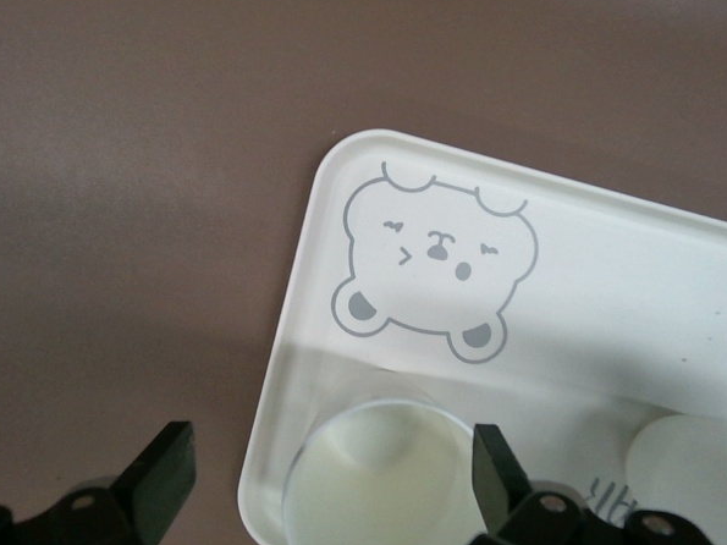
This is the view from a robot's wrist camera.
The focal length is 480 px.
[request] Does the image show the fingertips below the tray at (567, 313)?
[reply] yes
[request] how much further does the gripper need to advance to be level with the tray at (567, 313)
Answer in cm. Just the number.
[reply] 9.0
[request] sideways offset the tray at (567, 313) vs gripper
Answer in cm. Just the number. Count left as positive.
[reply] -11.9
